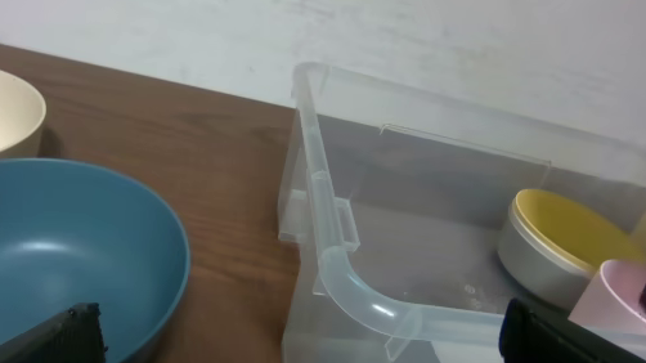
<question>If the right side of the image is trimmed away right up to the gripper, is the pink cup near column 609, row 309 removed?
(A) no (B) yes</question>
<answer>(B)</answer>
<question>If the robot shifts sideways to the camera's right, does it go toward or away from the blue bowl near column 21, row 237?
(A) toward (B) away from</question>
<answer>(B)</answer>
